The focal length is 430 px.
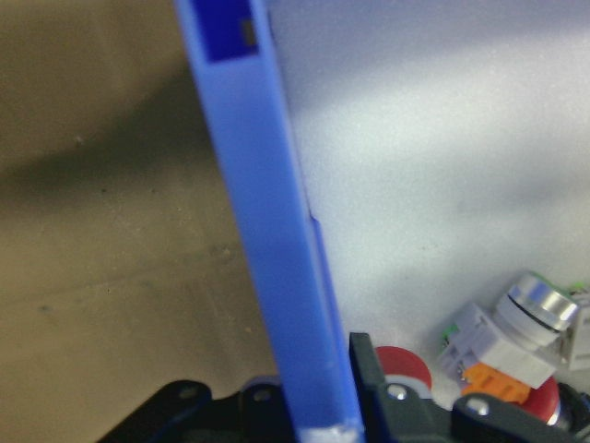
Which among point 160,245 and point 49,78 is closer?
point 49,78

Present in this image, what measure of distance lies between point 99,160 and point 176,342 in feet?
0.382

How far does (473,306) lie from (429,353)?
4.2 cm

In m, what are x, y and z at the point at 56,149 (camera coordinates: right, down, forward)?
(-0.121, -0.036, 0.212)

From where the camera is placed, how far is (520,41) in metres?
0.201

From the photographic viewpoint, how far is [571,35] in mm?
201

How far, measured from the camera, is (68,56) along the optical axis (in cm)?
19.8

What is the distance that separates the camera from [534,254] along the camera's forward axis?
9.68 inches

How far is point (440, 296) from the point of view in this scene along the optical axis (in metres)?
0.252

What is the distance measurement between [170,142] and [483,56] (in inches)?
6.23

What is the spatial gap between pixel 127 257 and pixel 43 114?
0.082 meters

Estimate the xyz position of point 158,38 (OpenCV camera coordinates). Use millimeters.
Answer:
(-65, -85, 198)

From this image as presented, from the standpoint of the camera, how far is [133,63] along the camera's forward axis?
7.92 inches

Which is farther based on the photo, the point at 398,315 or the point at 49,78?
the point at 398,315

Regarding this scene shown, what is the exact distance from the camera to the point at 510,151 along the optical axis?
0.222 metres

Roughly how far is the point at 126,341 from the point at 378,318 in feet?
0.496

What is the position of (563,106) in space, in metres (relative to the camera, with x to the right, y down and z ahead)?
(0.133, -0.058, 0.214)

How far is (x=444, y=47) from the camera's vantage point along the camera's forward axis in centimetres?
20.0

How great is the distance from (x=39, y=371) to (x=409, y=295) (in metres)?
0.227

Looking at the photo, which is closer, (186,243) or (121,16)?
(121,16)

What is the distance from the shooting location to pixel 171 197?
22.6 centimetres
